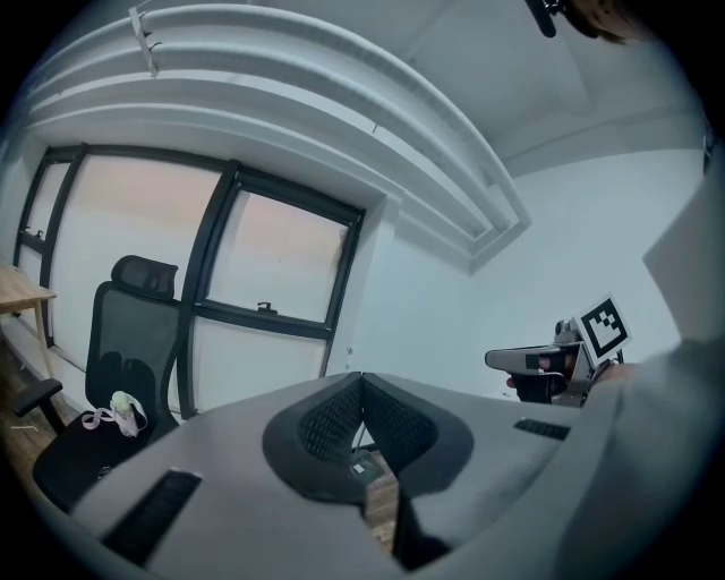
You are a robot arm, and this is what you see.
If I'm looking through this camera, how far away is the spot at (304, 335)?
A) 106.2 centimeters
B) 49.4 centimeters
A
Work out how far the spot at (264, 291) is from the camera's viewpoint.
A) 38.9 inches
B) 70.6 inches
A
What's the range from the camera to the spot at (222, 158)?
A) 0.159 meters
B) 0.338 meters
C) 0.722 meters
C
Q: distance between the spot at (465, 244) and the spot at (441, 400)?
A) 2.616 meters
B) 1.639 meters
B
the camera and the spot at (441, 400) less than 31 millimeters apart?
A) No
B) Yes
A
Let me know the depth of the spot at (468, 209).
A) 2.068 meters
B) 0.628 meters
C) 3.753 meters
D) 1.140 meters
D
